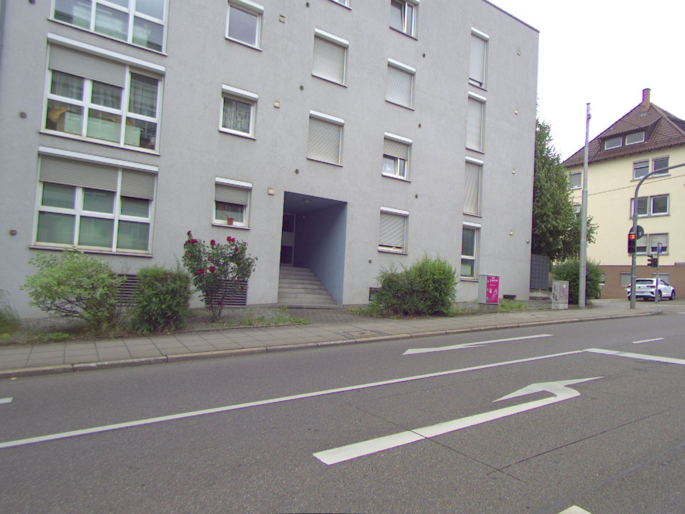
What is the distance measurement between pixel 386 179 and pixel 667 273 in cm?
2858

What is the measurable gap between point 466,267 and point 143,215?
13444 mm

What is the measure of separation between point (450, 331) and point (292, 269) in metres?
7.36

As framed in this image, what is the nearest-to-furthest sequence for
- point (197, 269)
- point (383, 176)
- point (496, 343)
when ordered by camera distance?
point (496, 343), point (197, 269), point (383, 176)

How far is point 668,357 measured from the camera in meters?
7.53

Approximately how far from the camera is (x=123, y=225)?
11.3m

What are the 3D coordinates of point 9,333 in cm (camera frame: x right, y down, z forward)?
(-669, 146, 814)

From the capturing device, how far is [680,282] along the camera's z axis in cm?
3224

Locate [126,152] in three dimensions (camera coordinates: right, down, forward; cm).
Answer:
(-579, -269, 1107)

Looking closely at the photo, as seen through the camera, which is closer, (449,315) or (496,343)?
(496,343)

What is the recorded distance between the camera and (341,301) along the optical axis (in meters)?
14.9

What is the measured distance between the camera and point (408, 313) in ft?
42.8

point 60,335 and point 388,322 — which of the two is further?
point 388,322

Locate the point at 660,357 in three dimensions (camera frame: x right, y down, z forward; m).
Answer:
(5.38, 1.63, 7.42)

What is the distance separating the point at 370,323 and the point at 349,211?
5.09 meters

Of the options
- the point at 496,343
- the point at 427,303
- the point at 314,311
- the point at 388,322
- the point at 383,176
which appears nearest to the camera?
the point at 496,343

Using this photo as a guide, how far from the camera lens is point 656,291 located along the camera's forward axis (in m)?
30.2

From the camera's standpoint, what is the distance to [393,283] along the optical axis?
13018 mm

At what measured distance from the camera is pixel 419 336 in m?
9.97

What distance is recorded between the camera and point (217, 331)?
9.19 meters

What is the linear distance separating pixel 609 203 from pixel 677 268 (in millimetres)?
6996

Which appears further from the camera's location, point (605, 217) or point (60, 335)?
point (605, 217)

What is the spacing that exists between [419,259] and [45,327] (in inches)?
407
